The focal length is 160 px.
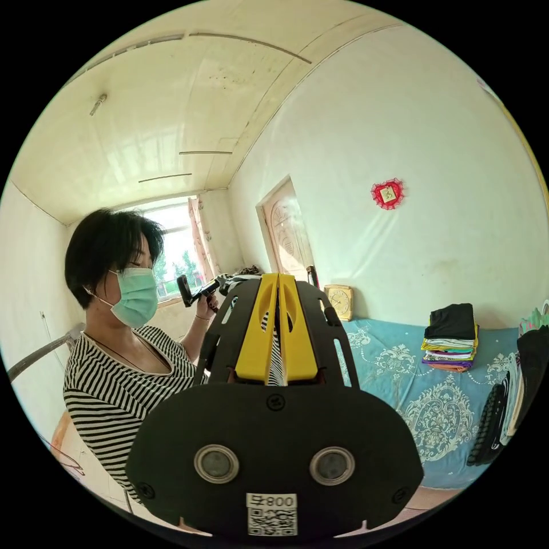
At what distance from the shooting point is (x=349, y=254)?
1.597 meters

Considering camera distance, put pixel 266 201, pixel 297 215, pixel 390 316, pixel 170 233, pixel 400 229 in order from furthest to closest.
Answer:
pixel 170 233, pixel 266 201, pixel 297 215, pixel 390 316, pixel 400 229

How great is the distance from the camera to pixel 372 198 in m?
1.195

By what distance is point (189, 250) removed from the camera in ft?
11.322

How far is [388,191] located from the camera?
106.2 centimetres

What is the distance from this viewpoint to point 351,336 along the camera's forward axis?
1.384m

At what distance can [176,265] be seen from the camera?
3.335m

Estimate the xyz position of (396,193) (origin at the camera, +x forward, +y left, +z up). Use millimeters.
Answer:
(1008, -1002, 715)

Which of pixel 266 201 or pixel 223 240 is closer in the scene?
pixel 266 201

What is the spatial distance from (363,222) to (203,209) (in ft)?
11.242

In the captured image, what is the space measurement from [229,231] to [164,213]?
1759mm

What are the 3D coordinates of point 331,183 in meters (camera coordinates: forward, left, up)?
(1.473, -0.582, 1.009)

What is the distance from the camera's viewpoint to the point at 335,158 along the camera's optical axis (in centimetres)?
130.8

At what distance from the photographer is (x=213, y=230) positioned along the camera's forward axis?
350.1 cm

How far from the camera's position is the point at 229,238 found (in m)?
3.692

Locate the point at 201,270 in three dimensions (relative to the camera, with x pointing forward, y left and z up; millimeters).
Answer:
(3355, 1709, 198)

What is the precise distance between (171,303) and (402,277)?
13.408ft

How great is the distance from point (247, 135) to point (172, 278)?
3.303 metres

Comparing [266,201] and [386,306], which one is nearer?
[386,306]

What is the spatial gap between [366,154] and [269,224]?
2011mm

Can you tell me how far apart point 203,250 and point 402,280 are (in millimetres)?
3626

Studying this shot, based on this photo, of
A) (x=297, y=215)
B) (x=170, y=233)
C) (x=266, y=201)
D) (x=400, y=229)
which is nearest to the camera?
(x=400, y=229)
